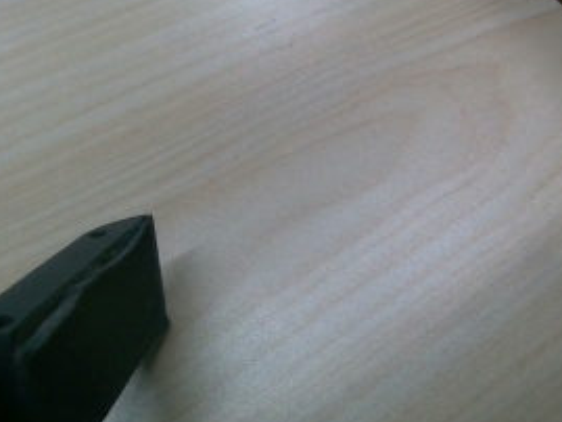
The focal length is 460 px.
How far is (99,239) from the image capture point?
79mm

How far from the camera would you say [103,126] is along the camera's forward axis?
0.13m

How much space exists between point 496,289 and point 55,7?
0.15 m

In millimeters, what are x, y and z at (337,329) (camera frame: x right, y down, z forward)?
(12, 25, 96)

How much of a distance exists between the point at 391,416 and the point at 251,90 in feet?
0.29

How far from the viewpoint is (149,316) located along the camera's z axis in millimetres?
82

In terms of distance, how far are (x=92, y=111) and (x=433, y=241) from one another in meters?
0.10

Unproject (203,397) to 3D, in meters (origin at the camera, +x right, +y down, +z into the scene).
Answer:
(-0.015, 0.037, 0.094)

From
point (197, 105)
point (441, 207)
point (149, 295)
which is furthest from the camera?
point (197, 105)

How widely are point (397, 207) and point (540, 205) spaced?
3.4 cm

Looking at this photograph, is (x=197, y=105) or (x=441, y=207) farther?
(x=197, y=105)

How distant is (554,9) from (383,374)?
0.12 metres

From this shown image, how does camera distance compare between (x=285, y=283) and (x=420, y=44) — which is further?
(x=420, y=44)

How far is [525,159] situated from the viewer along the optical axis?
10.8cm

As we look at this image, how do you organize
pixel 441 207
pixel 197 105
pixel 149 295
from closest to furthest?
pixel 149 295 < pixel 441 207 < pixel 197 105

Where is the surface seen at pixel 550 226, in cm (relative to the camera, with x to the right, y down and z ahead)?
(6.3, 0.4, 10.0)

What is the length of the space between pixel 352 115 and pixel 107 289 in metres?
0.07

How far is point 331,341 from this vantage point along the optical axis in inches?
3.75

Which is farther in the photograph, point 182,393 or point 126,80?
point 126,80

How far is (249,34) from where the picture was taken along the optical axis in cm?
13.5

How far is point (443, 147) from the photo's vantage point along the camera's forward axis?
0.11m

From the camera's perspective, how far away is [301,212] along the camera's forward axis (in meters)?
0.11

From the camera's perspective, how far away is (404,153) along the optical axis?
0.369 feet
